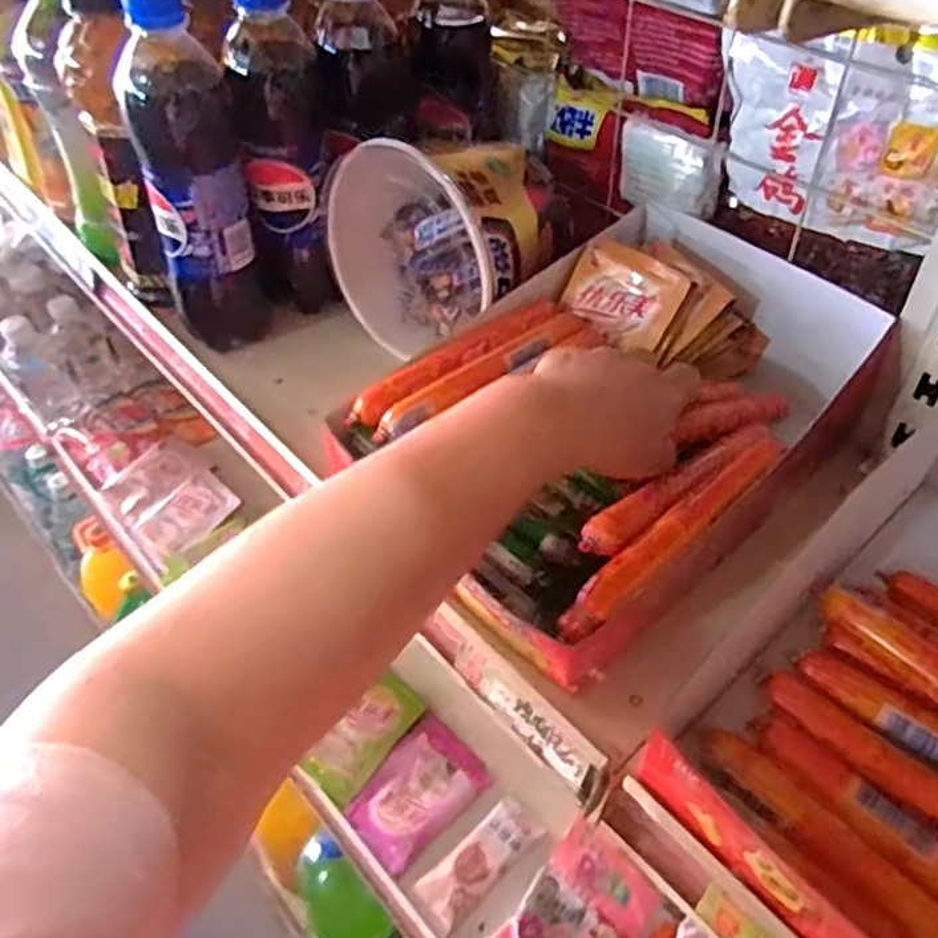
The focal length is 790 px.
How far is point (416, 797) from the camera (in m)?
0.713
